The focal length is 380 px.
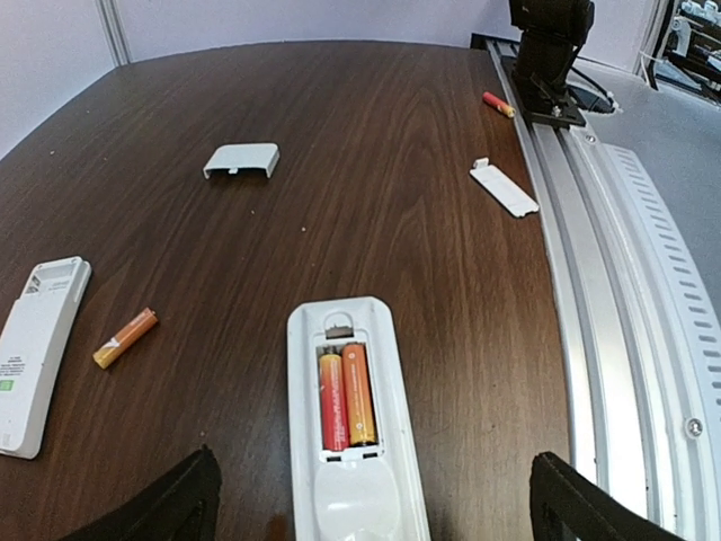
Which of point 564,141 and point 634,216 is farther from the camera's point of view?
point 564,141

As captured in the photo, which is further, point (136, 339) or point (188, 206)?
point (188, 206)

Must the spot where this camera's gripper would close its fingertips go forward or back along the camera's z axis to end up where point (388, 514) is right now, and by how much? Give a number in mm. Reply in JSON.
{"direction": "forward", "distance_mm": 22}

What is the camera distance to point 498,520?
129 millimetres

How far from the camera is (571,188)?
0.264 m

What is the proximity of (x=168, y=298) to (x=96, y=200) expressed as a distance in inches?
6.38

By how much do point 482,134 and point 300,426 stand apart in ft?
0.937

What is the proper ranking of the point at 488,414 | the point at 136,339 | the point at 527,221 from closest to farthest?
the point at 488,414, the point at 136,339, the point at 527,221

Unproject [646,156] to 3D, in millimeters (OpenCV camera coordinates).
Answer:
(280, -128, 301)

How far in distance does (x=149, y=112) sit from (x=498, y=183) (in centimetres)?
40.6

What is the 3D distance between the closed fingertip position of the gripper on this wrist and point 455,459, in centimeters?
6.8

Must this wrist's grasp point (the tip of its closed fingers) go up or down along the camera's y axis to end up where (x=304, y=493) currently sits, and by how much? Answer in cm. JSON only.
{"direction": "down", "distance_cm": 2.3}

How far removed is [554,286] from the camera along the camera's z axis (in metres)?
0.203

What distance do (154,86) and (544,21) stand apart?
510 mm

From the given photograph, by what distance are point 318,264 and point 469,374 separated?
0.104m

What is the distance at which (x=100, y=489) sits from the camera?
130 mm

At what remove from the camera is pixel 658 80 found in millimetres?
493

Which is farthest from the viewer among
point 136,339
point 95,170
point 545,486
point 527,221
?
point 95,170

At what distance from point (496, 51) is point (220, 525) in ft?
2.074

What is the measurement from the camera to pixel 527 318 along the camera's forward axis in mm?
191

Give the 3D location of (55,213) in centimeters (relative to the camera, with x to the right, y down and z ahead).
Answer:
(-29.0, -6.3, 26.2)

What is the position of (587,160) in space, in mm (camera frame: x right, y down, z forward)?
(189, -106, 283)

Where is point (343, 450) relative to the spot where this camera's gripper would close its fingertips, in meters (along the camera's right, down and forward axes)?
(-0.011, 0.009, 0.038)

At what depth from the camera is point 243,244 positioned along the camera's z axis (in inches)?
8.96

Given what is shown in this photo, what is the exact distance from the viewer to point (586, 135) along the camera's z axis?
30.9 cm

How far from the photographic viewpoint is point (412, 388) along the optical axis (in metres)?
0.169

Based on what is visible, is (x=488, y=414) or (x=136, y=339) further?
(x=136, y=339)
